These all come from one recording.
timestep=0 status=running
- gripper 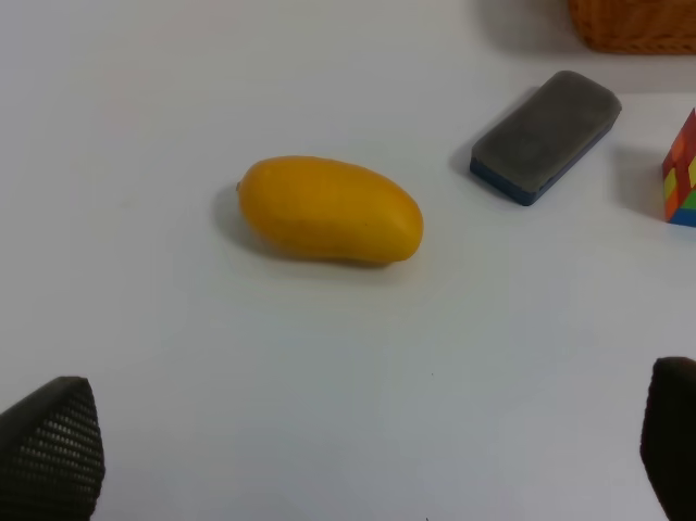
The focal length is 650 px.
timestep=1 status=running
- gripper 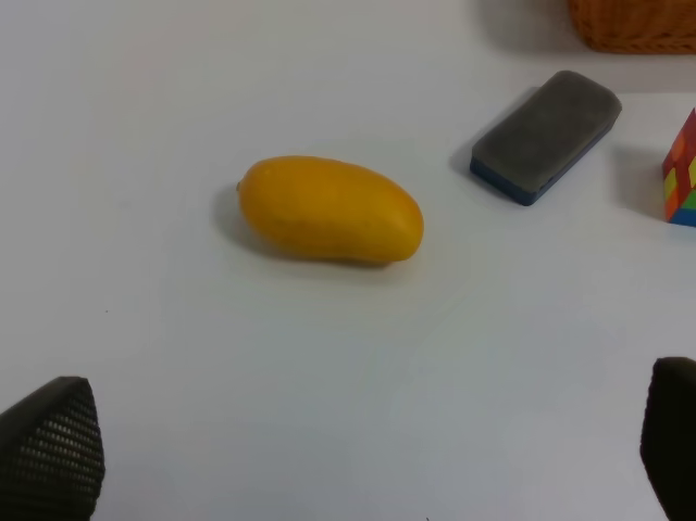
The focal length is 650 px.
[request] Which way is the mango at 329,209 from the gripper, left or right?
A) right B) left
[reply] B
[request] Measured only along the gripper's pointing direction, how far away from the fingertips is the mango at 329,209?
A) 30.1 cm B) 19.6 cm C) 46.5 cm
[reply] B
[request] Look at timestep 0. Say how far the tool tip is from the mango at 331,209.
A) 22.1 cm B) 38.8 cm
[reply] A
